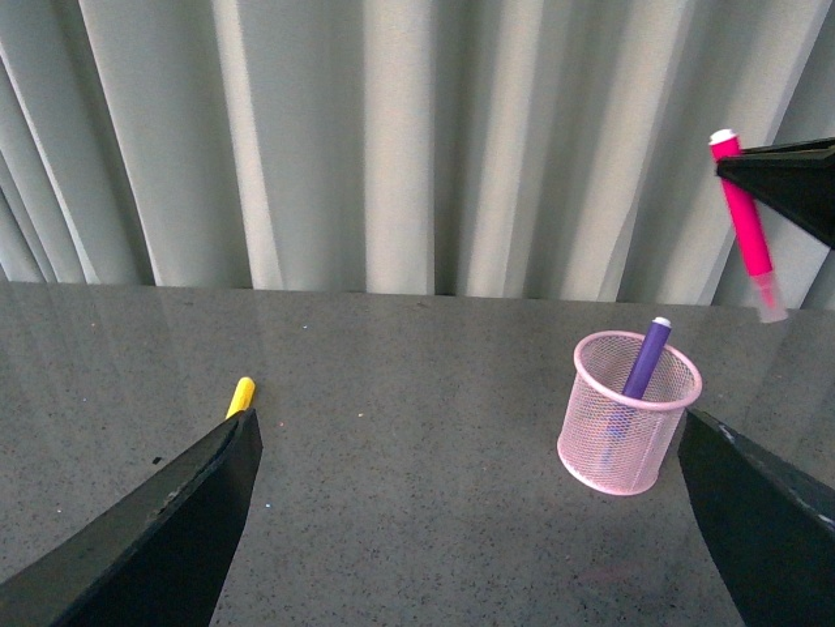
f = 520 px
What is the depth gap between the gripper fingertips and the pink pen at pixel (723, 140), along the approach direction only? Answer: 17.9 cm in the pointing direction.
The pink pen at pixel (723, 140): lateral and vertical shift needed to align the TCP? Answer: You'd go 13.8 cm right and 2.1 cm up.
